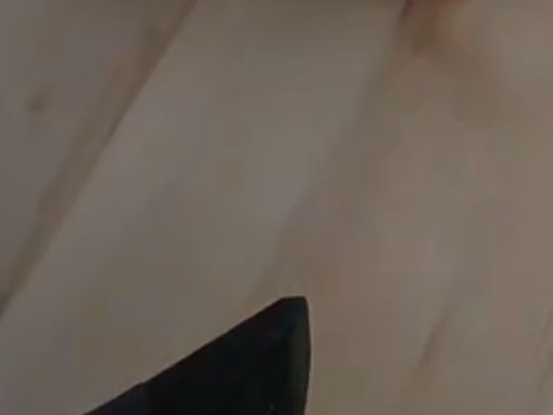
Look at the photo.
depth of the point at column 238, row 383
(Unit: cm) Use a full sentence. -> From the viewpoint of this photo, the point at column 238, row 383 is 7.8 centimetres away.
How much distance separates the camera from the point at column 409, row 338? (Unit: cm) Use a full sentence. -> The distance between the lens and the point at column 409, row 338 is 18.1 centimetres.
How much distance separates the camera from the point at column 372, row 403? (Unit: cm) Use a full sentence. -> The point at column 372, row 403 sits 17.8 centimetres from the camera.
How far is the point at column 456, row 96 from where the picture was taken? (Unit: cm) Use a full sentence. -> The point at column 456, row 96 is at a depth of 18.8 centimetres.
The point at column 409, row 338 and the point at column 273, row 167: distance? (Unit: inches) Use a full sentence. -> The distance from the point at column 409, row 338 to the point at column 273, row 167 is 2.2 inches.
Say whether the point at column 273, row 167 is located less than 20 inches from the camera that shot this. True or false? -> true
